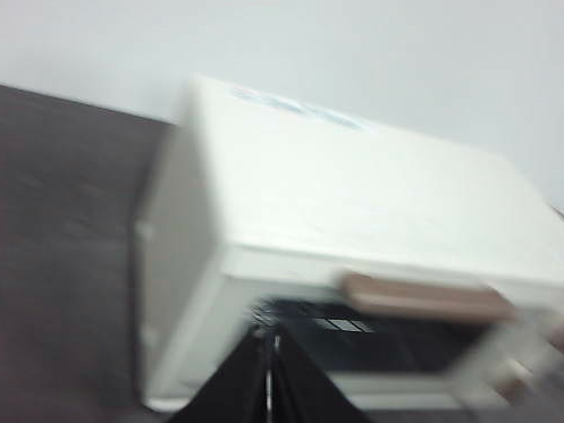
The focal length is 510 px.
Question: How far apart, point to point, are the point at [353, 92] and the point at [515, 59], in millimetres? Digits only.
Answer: 251

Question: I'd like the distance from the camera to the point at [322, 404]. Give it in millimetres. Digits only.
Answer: 83

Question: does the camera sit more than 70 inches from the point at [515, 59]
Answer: no

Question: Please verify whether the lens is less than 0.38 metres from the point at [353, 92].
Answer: no

